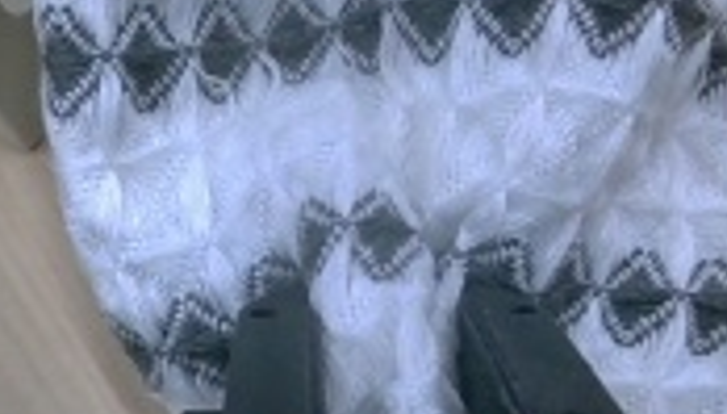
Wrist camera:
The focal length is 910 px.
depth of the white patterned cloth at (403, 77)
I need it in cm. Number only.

10.7

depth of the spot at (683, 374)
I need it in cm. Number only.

9.8

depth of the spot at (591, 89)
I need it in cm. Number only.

10.4

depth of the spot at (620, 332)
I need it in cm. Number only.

9.9

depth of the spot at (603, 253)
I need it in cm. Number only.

10.3

